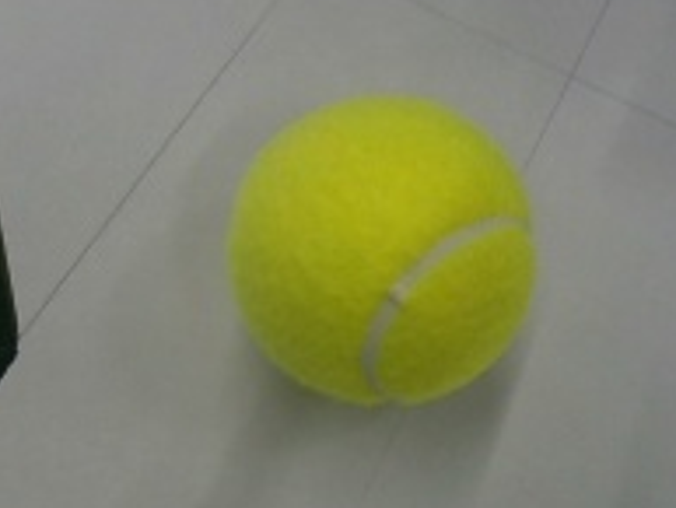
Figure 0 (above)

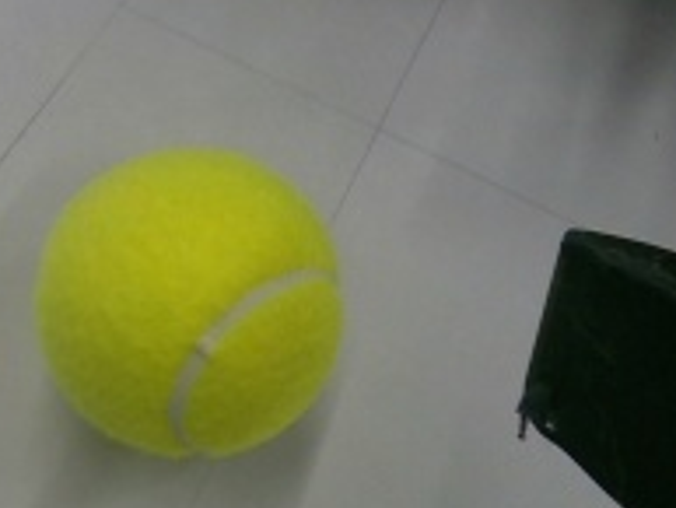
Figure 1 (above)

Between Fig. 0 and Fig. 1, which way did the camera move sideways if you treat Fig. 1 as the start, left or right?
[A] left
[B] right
[A] left
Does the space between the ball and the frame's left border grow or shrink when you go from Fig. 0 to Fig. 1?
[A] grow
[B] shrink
[B] shrink
